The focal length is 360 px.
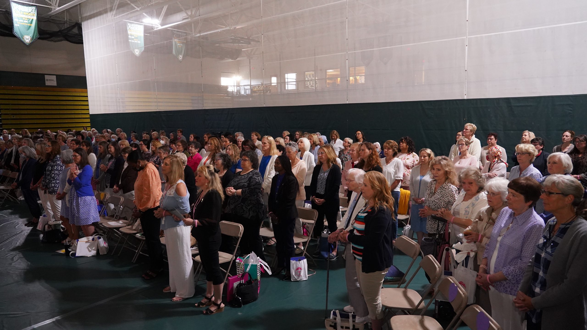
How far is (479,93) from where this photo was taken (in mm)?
8531

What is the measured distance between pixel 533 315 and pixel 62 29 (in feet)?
86.1

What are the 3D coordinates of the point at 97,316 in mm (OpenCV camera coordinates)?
(-2147, 1663, 3988)

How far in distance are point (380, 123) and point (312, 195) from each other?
533 centimetres

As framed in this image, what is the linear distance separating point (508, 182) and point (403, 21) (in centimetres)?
782

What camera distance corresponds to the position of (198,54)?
50.9 ft

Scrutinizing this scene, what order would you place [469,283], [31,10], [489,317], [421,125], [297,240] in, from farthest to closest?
[31,10] > [421,125] > [297,240] > [469,283] > [489,317]

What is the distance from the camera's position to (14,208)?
9305 mm

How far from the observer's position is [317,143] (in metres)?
8.78

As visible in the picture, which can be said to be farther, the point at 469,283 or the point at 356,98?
the point at 356,98

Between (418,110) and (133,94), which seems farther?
(133,94)

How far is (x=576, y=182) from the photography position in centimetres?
229

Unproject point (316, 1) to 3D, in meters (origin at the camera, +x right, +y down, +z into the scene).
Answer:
(0.71, -5.12, 11.37)

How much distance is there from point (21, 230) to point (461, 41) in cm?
1054

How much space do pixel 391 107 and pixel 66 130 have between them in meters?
20.7

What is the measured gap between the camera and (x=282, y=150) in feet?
22.6

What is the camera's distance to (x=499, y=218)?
2.80 meters

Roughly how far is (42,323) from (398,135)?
8.50 metres

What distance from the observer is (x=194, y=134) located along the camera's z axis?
615 inches

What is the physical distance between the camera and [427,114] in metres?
9.30

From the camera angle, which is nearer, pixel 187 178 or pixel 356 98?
pixel 187 178

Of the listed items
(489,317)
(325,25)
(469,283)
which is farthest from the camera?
(325,25)

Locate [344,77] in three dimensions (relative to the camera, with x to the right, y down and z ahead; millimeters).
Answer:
(1537, -2642, 10977)
